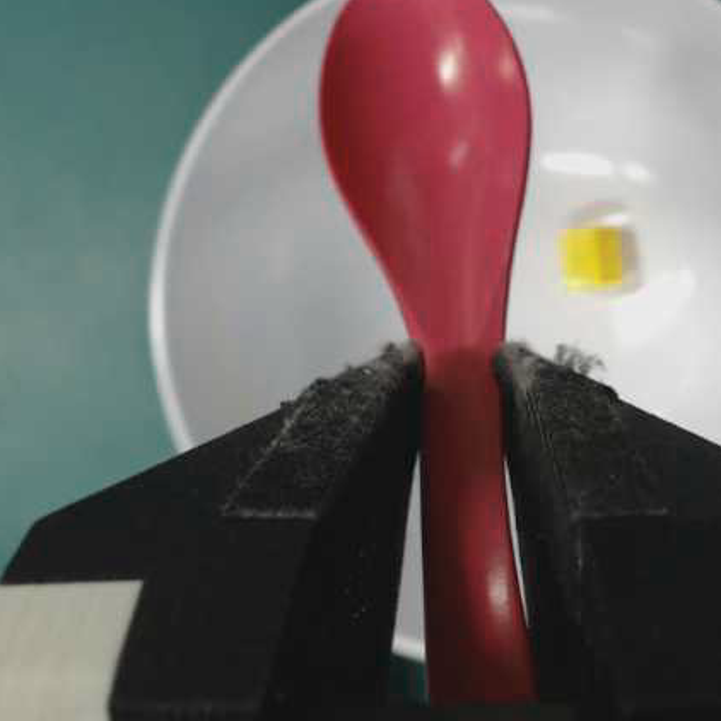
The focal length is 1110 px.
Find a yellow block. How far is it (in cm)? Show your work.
Pixel: (593, 263)
Edges: (590, 228), (595, 288)
Size in pixels = sqrt((595 - 590)**2 + (288 - 228)**2) = 60 px
Actual size ~ 1.5 cm
Distance from the camera = focal length * actual size / size in pixels = 1110 * 1.5 / 60 = 27.8 cm
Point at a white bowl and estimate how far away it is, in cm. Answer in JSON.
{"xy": [680, 132], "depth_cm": 26.1}
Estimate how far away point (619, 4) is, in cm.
23.7
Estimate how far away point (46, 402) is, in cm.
31.3
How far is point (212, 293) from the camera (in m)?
0.25
